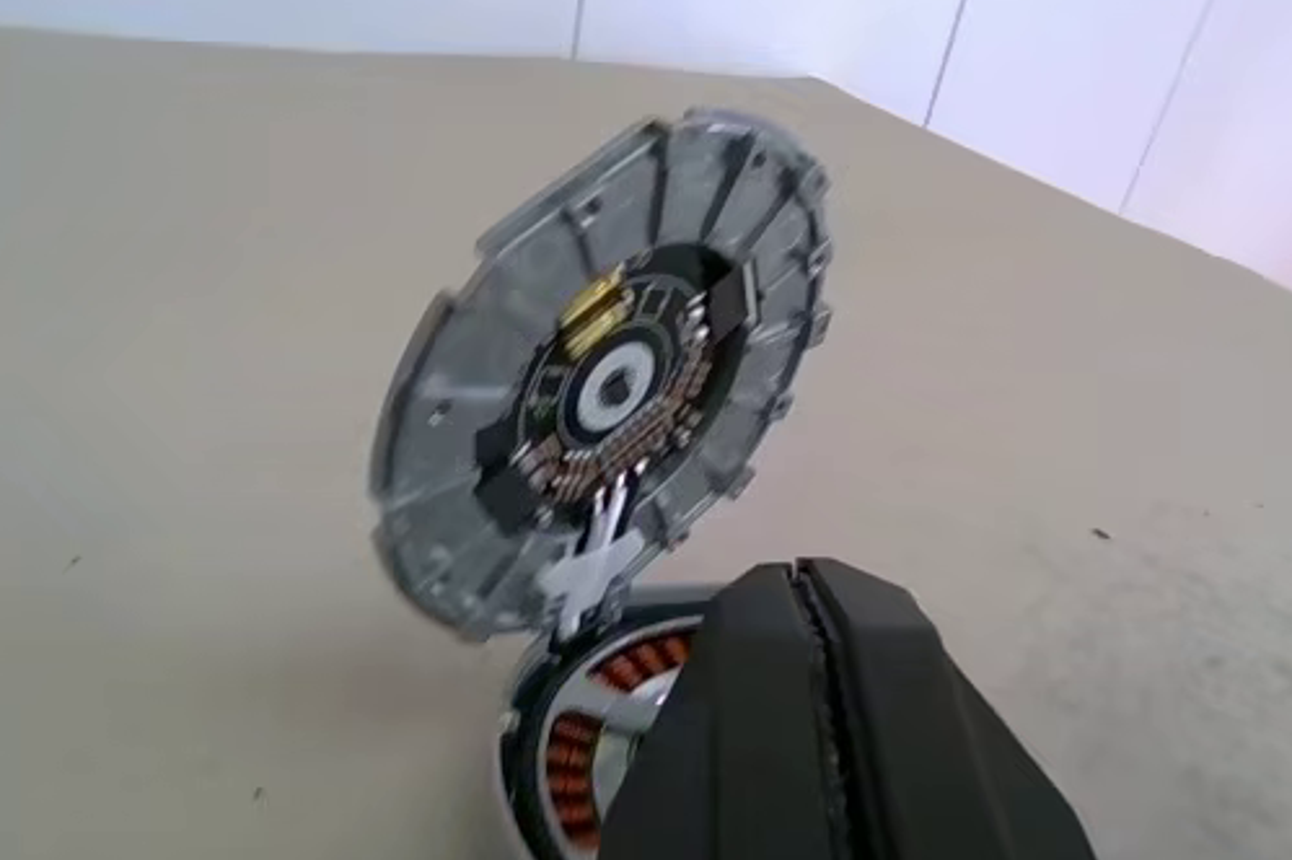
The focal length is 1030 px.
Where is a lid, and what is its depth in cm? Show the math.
Position in the image: (589, 395)
Edge pixels: (397, 583), (812, 159)
Apparent size = √((812 - 397)² + (583 - 159)²) = 593 px
Actual size ≈ 8.9 cm
Depth = focal length · actual size / apparent size = 1030 · 8.9 / 593 = 15.5 cm
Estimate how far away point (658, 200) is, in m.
0.14
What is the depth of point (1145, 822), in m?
0.22
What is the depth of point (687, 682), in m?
0.08
